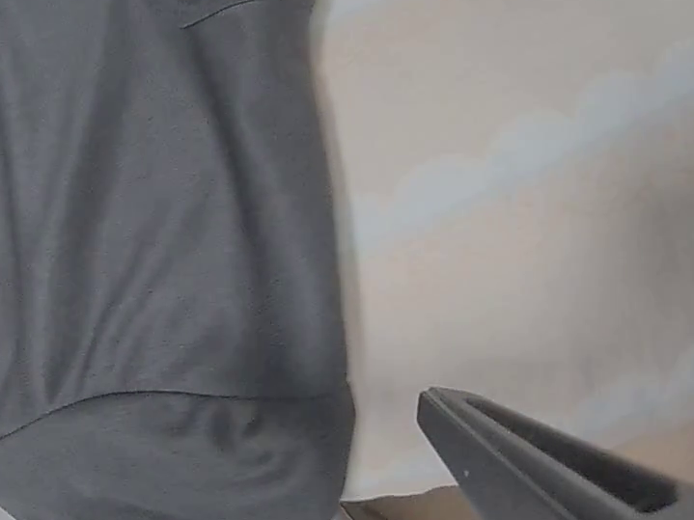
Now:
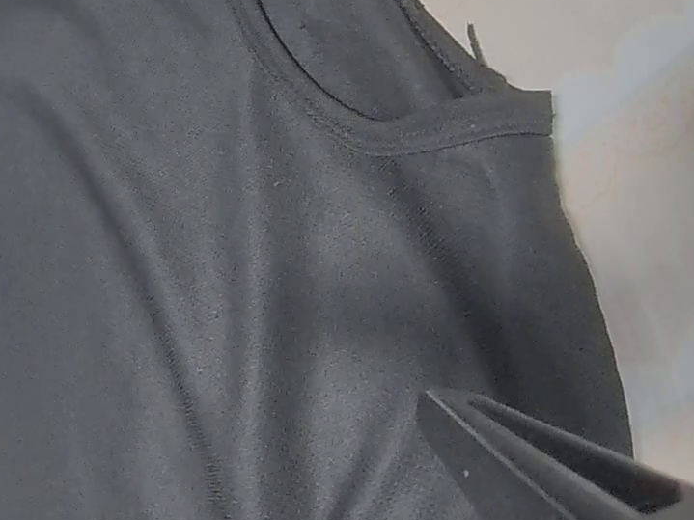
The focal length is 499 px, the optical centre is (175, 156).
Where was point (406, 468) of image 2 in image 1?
[165, 270]
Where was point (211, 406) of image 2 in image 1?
[30, 223]
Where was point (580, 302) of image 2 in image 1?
[314, 137]
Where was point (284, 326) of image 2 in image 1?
[95, 157]
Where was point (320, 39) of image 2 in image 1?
out of view
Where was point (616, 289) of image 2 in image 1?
[349, 134]
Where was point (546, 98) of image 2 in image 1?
out of view
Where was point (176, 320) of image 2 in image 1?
[19, 156]
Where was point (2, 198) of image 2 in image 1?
out of view
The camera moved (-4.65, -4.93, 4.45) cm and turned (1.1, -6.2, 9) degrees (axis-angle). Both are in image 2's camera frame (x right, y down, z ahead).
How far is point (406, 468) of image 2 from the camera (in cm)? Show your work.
Match in image 1: (165, 270)
Lens distortion: too large to triangulate
Estimated depth ≈ 12.2 cm
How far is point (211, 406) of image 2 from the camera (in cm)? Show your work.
Match in image 1: (30, 223)
Lens distortion: too large to triangulate
Estimated depth ≈ 16.7 cm
